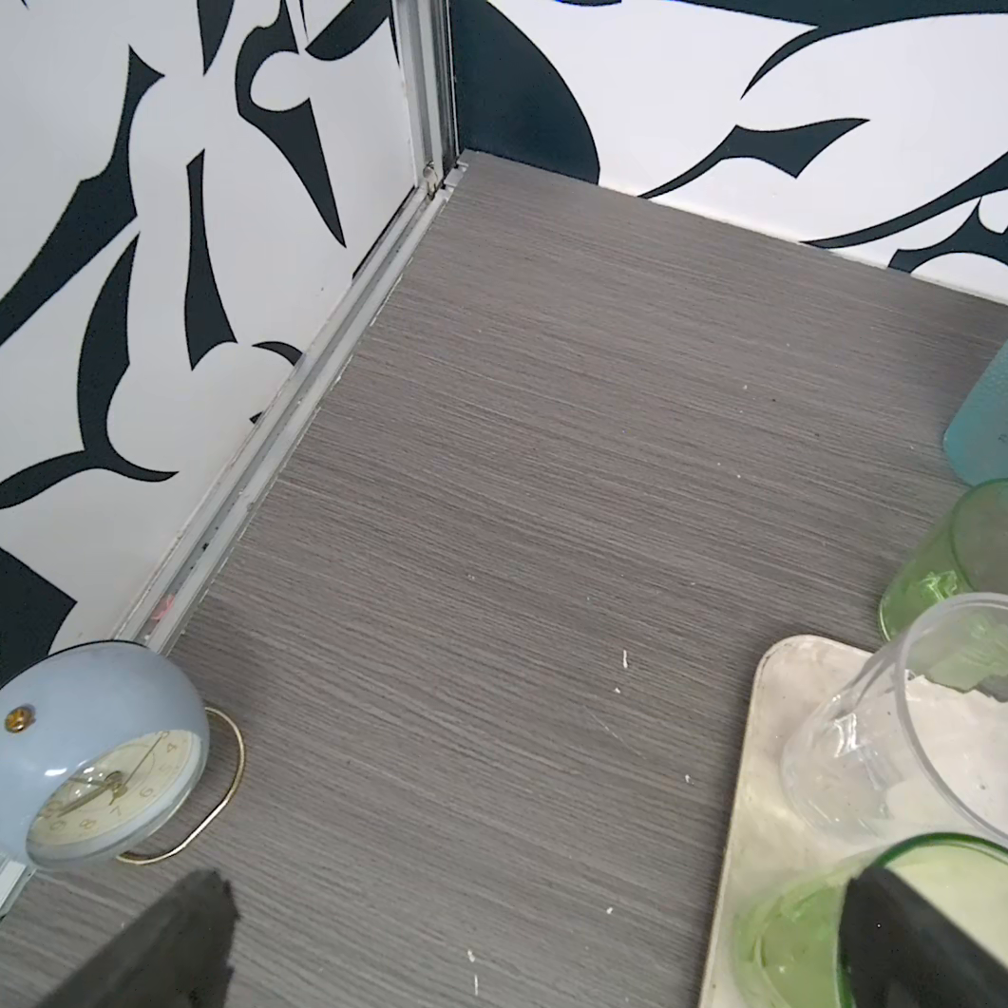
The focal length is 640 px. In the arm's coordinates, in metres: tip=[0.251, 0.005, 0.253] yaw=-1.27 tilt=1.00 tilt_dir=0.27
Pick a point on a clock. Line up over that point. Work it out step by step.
Clock: at (87, 742)
Spot straight below the gripper: (501, 933)
Gap right in the picture ≈ -0.164 m
Gap up in the picture ≈ 0.059 m
Picture right, in the arm's axes = (cos(yaw), sin(yaw)) = (cos(-1.27), sin(-1.27)) = (0.296, -0.955)
Picture up, in the arm's axes = (-sin(yaw), cos(yaw)) = (0.955, 0.296)
Move = gap right * picture right + gap up * picture up = -0.164 * (0.296, -0.955) + 0.059 * (0.955, 0.296) = (0.008, 0.174) m
Target = tip + move = (0.251, 0.005) + (0.008, 0.174) = (0.259, 0.179) m
Distance to move = sqrt(0.008^2 + 0.174^2) = 0.174 m
Lined up to begin with (within 0.02 m)? 0.174 >= 0.02, so no
